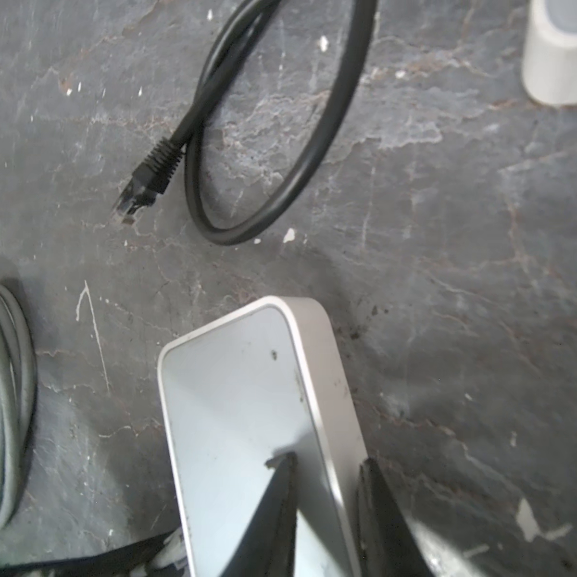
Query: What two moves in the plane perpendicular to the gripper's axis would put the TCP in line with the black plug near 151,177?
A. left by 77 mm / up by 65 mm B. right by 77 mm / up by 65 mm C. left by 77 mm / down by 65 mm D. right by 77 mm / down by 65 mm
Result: A. left by 77 mm / up by 65 mm
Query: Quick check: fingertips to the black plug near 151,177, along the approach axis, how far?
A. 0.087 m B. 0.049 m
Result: A. 0.087 m
